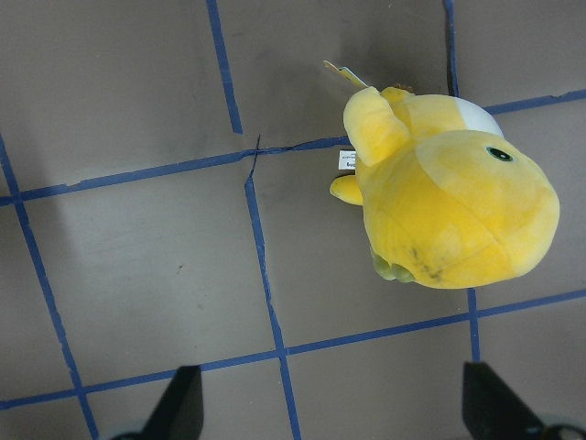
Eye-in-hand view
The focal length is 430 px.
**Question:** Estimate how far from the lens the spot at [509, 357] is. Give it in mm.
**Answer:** 525

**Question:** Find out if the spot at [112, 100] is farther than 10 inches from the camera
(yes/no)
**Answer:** yes

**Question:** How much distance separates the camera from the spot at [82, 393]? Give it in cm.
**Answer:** 50.2

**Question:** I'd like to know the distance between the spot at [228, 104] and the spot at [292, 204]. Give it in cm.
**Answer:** 12.5

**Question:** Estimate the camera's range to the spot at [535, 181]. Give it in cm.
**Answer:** 25.3

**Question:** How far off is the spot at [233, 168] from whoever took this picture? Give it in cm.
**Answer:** 45.4

